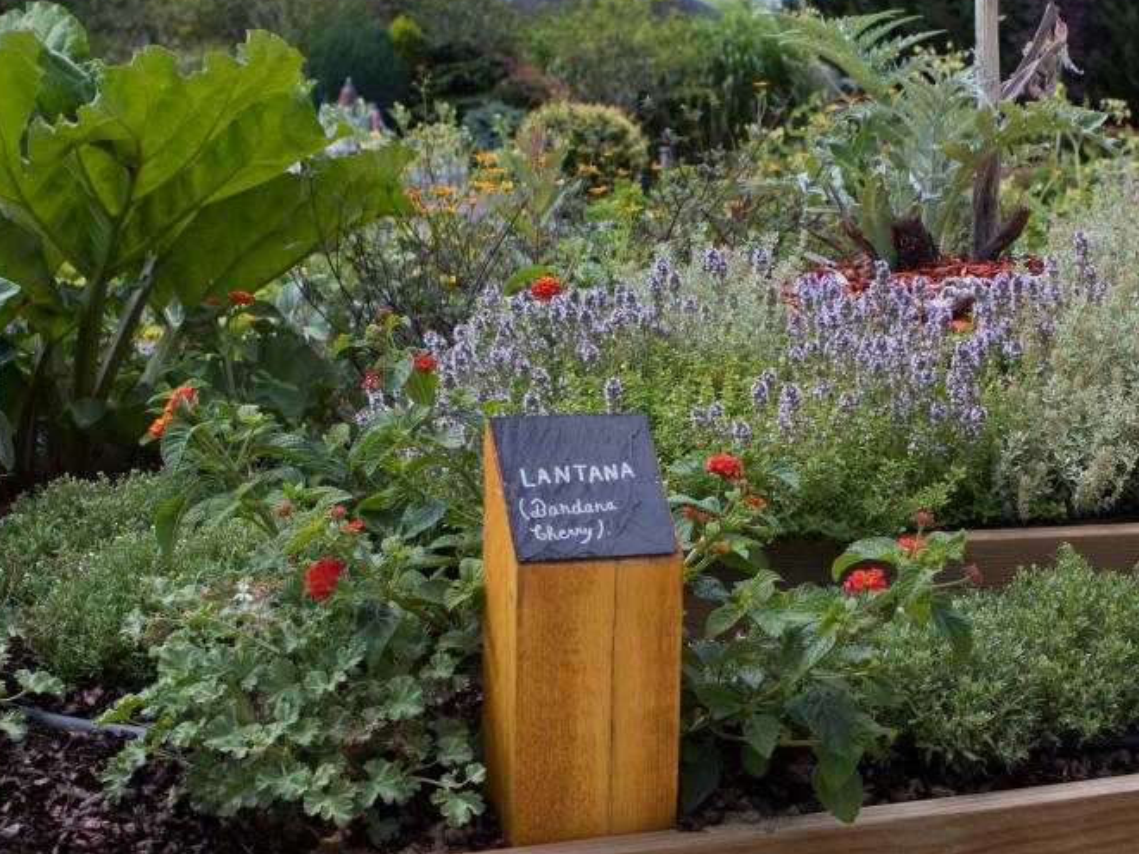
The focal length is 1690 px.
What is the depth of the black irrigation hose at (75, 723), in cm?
255.7
